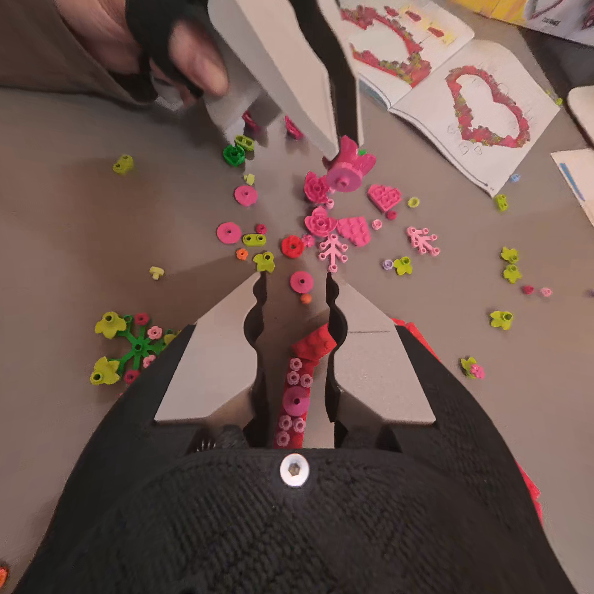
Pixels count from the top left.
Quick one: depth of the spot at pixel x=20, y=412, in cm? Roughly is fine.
Approx. 13 centimeters

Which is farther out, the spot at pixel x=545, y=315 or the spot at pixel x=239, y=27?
The spot at pixel x=545, y=315

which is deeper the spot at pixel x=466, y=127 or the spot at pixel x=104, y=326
The spot at pixel x=466, y=127

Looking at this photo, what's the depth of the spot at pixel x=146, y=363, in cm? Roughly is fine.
Approx. 14 centimeters

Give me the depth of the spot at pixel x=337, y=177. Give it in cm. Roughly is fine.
Approx. 11 centimeters

